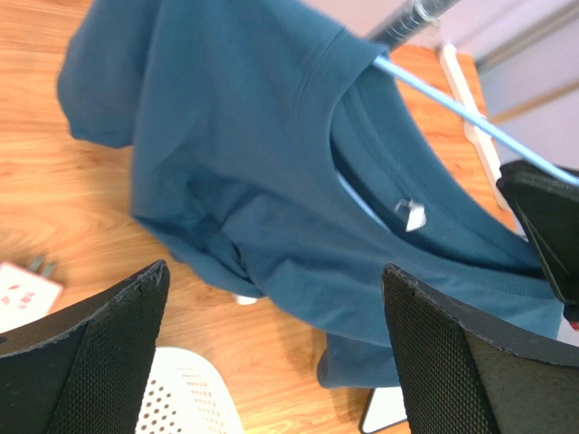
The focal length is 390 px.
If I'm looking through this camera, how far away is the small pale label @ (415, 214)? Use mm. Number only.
226
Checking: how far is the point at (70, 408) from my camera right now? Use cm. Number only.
7.8
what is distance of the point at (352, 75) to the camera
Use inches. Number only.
7.2
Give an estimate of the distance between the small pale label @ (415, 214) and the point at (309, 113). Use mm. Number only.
83
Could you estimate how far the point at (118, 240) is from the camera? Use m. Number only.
0.471
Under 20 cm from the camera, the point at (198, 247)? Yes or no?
No
